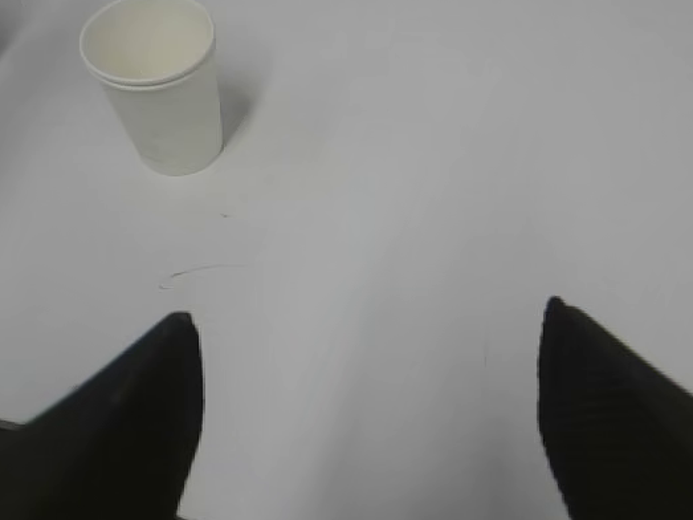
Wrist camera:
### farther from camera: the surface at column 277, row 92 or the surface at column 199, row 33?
surface at column 277, row 92

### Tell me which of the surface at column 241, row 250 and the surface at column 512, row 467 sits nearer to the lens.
surface at column 512, row 467

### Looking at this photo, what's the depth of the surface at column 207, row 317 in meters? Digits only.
0.363

